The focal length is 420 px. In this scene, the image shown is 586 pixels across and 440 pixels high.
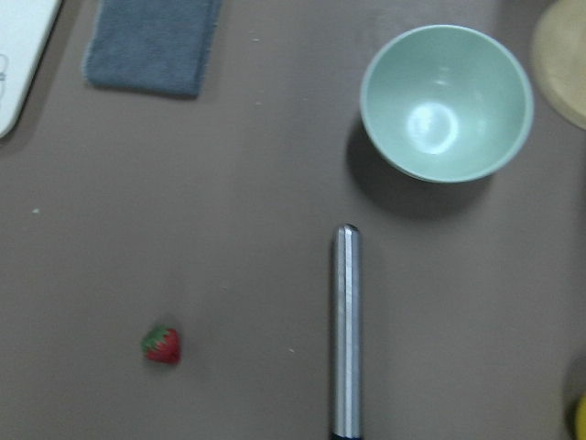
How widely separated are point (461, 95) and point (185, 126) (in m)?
0.26

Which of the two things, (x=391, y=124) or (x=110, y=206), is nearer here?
(x=391, y=124)

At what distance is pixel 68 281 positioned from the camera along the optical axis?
1.329 feet

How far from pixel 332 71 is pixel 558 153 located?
0.728ft

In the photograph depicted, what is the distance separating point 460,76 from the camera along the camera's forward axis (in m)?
0.38

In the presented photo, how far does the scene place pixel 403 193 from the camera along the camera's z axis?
1.279ft

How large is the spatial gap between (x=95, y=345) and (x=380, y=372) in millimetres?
261

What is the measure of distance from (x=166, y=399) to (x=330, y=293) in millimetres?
175

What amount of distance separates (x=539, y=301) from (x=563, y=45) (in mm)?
236

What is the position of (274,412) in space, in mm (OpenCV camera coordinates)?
(-17, 169, 369)

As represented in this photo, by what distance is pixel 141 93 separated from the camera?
42.8 cm

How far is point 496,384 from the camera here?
357 millimetres

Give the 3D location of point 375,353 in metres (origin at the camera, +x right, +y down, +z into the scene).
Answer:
(0.071, 0.118, 0.370)

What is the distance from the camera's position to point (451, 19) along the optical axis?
1.356 feet

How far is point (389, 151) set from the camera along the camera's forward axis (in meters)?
0.37

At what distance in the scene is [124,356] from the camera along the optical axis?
1.276ft

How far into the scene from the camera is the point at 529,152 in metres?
0.39

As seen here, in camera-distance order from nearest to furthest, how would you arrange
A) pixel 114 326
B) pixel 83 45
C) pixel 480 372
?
pixel 480 372 → pixel 114 326 → pixel 83 45

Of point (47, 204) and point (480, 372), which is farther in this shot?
point (47, 204)

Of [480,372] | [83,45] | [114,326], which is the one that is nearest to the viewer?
[480,372]

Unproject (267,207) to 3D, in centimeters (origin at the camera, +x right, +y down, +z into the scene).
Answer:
(-2.5, -1.0, 39.9)

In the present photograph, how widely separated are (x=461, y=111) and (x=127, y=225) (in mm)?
331

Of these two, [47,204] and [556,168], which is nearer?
[556,168]
